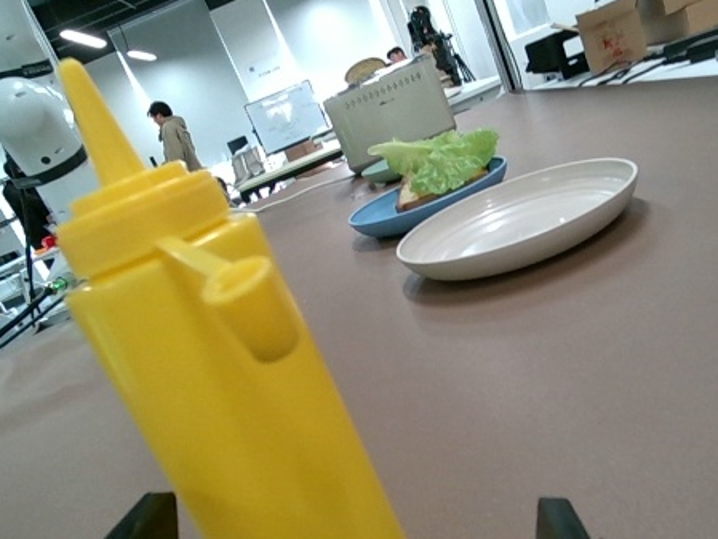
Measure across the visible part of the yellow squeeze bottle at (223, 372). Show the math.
Actual size ~ 4.6 cm
Edge pixels: (132, 415), (309, 333)
Size in pixels = sqrt((309 - 132)**2 + (415 - 333)**2) = 195 px
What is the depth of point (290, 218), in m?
1.150
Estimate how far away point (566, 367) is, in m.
0.294
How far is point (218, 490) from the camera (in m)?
0.140
